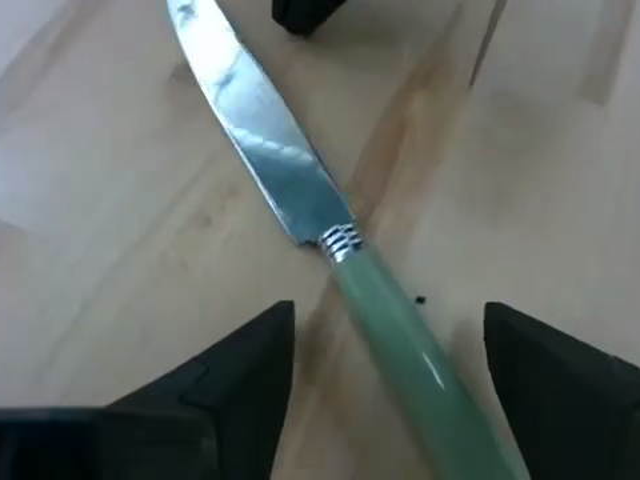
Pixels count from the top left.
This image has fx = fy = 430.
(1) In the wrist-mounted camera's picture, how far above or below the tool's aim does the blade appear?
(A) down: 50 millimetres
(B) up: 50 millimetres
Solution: B
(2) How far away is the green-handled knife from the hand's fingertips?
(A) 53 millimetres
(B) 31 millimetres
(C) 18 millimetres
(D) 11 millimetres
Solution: B
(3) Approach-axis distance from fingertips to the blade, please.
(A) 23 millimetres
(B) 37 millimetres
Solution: B
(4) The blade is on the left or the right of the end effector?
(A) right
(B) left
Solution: B
